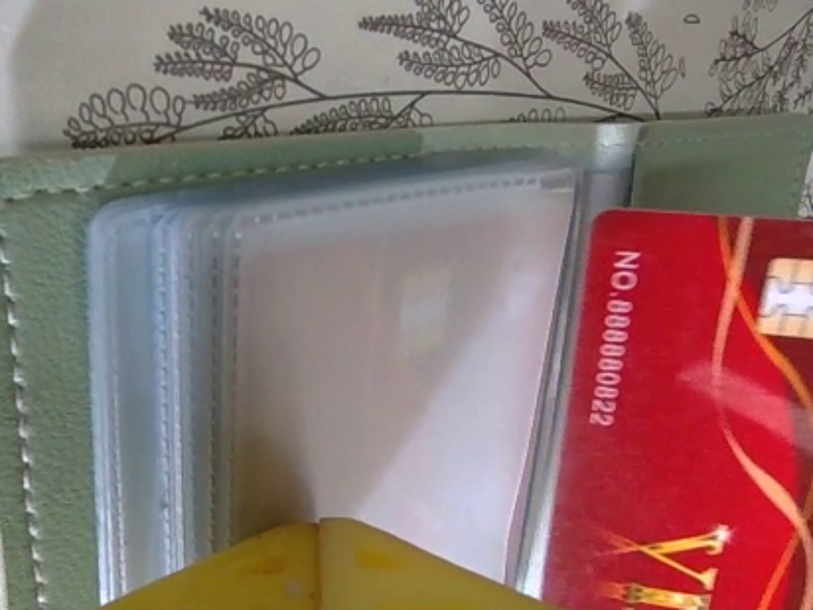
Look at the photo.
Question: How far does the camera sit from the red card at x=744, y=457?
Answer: The depth is 110 mm.

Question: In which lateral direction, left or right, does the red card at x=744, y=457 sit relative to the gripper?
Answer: Right, I think.

